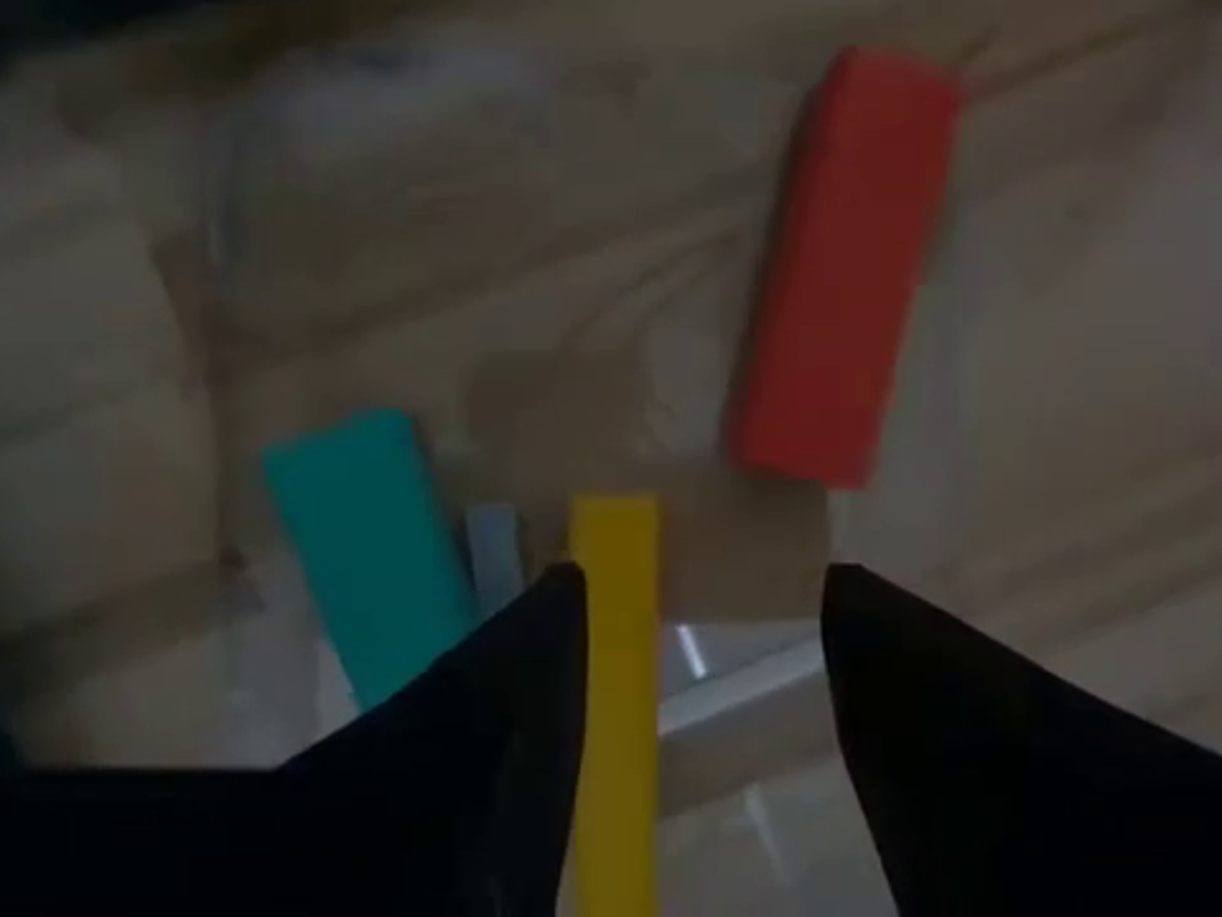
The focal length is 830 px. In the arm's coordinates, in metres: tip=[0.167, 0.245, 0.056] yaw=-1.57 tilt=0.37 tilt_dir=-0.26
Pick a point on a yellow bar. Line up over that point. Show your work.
Yellow bar: pixel (614, 689)
Going straight down, the gripper lands at: (665, 564)
Gap right in the picture: about -0.012 m
Gap up in the picture: about -0.016 m
Picture right, in the arm's axes = (cos(yaw), sin(yaw)) = (cos(-1.57), sin(-1.57)) = (0.001, -1.000)
Picture up, in the arm's axes = (-sin(yaw), cos(yaw)) = (1.000, 0.001)
Move = gap right * picture right + gap up * picture up = -0.012 * (0.001, -1.000) + (-0.016) * (1.000, 0.001) = (-0.016, 0.012) m
New position = tip + move = (0.167, 0.245) + (-0.016, 0.012) = (0.151, 0.257) m
Distance to move = sqrt((-0.016)^2 + 0.012^2) = 0.02000 m
Already lined up (within 0.02 m)? 0.02000 >= 0.02, so no
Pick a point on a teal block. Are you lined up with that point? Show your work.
Teal block: pixel (365, 554)
Going straight down, the gripper lands at: (665, 564)
Gap right in the picture: about -0.055 m
Gap up in the picture: about 0.004 m
Picture right, in the arm's axes = (cos(yaw), sin(yaw)) = (cos(-1.57), sin(-1.57)) = (0.001, -1.000)
Picture up, in the arm's axes = (-sin(yaw), cos(yaw)) = (1.000, 0.001)
Move = gap right * picture right + gap up * picture up = -0.055 * (0.001, -1.000) + 0.004 * (1.000, 0.001) = (0.004, 0.055) m
New position = tip + move = (0.167, 0.245) + (0.004, 0.055) = (0.171, 0.300) m
Distance to move = sqrt(0.004^2 + 0.055^2) = 0.055 m
Lined up (within 0.02 m)? 0.055 >= 0.02, so no
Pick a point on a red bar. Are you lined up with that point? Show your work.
Red bar: pixel (846, 268)
Going straight down, the gripper lands at: (665, 564)
Gap right in the picture: about 0.031 m
Gap up in the picture: about 0.056 m
Picture right, in the arm's axes = (cos(yaw), sin(yaw)) = (cos(-1.57), sin(-1.57)) = (0.001, -1.000)
Picture up, in the arm's axes = (-sin(yaw), cos(yaw)) = (1.000, 0.001)
Move = gap right * picture right + gap up * picture up = 0.031 * (0.001, -1.000) + 0.056 * (1.000, 0.001) = (0.056, -0.031) m
New position = tip + move = (0.167, 0.245) + (0.056, -0.031) = (0.223, 0.214) m
Distance to move = sqrt(0.056^2 + (-0.031)^2) = 0.064 m
Lined up (within 0.02 m)? 0.064 >= 0.02, so no
